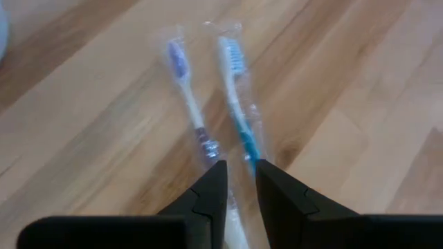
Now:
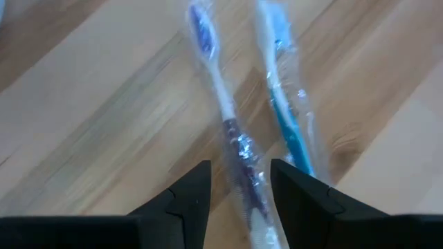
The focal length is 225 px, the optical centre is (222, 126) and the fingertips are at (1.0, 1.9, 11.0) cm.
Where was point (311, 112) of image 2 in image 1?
[261, 121]
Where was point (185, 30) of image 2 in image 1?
[162, 59]
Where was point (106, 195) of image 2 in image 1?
[99, 194]
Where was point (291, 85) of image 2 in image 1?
[246, 101]
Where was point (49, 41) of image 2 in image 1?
[46, 67]
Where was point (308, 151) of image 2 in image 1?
[260, 150]
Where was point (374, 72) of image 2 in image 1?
[308, 89]
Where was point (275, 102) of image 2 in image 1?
[234, 114]
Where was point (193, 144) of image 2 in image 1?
[171, 148]
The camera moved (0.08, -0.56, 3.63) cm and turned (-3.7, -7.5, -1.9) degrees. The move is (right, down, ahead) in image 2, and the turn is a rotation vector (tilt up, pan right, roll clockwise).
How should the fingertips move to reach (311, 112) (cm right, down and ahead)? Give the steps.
Same point in image 1: (261, 121)
Lens distortion: small
With the camera's turn undone = (261, 121) rotated by (3.7, 7.5, 1.9) degrees = (293, 108)
Disparity in x = 293 - 311 = -18 px
Pixels from centre = 293 - 222 = 71 px
Depth = (focal length * move right - pixels from centre * move ahead) / disparity = (225 * 0.08 - 71 * 3.63) / (-18) = (18 - 257.73) / (-18) = -239.73 / (-18) = 13.3 cm
Right of the camera = (x - centre x) * depth / focal length = (311 - 222) * 13.3 / 225 = 5.3 cm
Down from the camera = (y - centre y) * depth / focal length = (112 - 126) * 13.3 / 225 = -0.8 cm
Offset = (right, down, depth) - fingertips = (5.3, -0.8, 13.3) - (1.0, 1.9, 11.0) = (4.3, -2.7, 2.3) cm
Between the fingers? no
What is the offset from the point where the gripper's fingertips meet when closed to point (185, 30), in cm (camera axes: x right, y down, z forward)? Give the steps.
Same point in image 1: (162, 59)
Lens distortion: small
With the camera's turn undone = (162, 59) rotated by (3.7, 7.5, 1.9) degrees = (194, 43)
Disparity in y = 43 - 30 = 13 px
Pixels from centre = 43 - 126 = -83 px
Depth = (focal length * move down - pixels from centre * move ahead) / disparity = (225 * (-0.56) - (-83) * 3.63) / 13 = (-126 - (-301.29)) / 13 = 175.29 / 13 = 13.5 cm
Right of the camera = (x - centre x) * depth / focal length = (185 - 222) * 13.5 / 225 = -2.2 cm
Down from the camera = (y - centre y) * depth / focal length = (30 - 126) * 13.5 / 225 = -5.8 cm
Offset = (right, down, depth) - fingertips = (-2.2, -5.8, 13.5) - (1.0, 1.9, 11.0) = (-3.2, -7.7, 2.5) cm
Between the fingers? no
